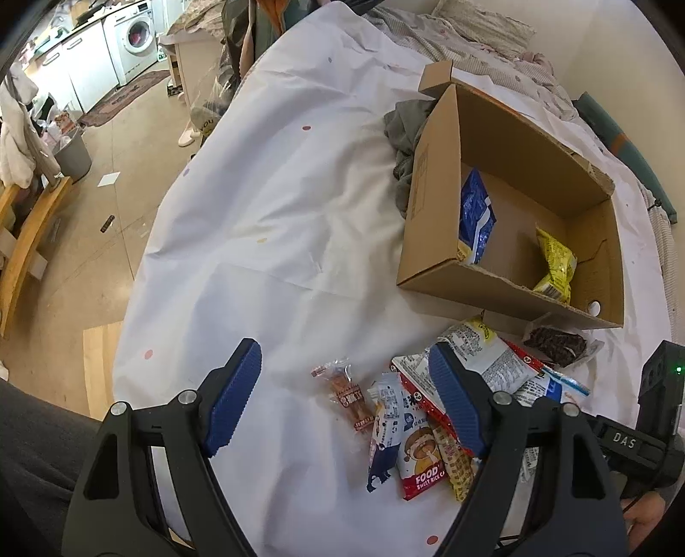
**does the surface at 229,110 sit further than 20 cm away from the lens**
yes

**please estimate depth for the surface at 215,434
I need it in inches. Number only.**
2.4

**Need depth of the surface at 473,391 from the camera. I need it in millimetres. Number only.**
73

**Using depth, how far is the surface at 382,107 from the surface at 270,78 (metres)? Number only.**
0.189

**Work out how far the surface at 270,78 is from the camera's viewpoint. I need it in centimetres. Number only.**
26.9

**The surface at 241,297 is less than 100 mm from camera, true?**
no

